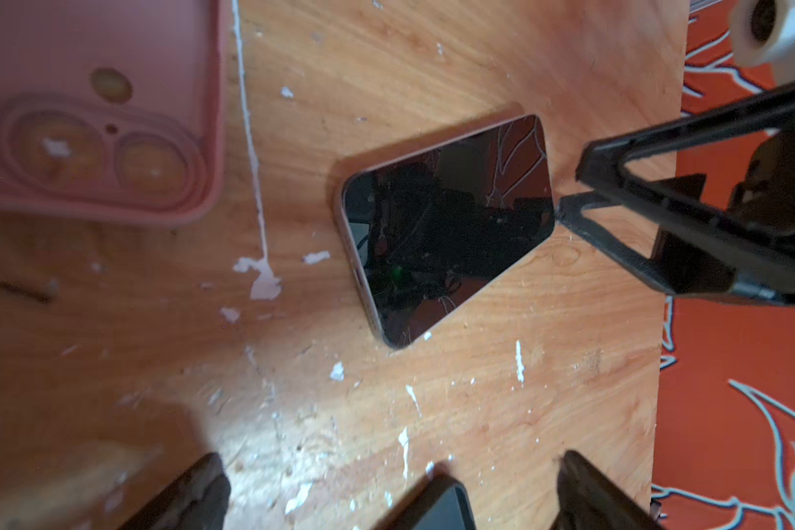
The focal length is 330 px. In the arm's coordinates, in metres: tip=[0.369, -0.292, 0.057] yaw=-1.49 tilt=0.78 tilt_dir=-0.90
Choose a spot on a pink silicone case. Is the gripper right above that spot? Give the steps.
Pink silicone case: at (62, 101)
Going straight down, the gripper lands at: (314, 419)
Offset right in the picture ≈ -0.065 m
Offset up in the picture ≈ 0.092 m
Picture right, in the arm's axes = (cos(yaw), sin(yaw)) = (cos(-1.49), sin(-1.49)) = (0.081, -0.997)
Picture up, in the arm's axes = (-sin(yaw), cos(yaw)) = (0.997, 0.081)
Move = offset right · picture right + offset up · picture up = -0.065 · (0.081, -0.997) + 0.092 · (0.997, 0.081) = (0.086, 0.072) m
Goal = tip + move = (0.369, -0.292) + (0.086, 0.072) = (0.455, -0.220) m
Distance to move = √(0.086² + 0.072²) = 0.112 m
Lined up (within 0.02 m)? 0.112 ≥ 0.02, so no
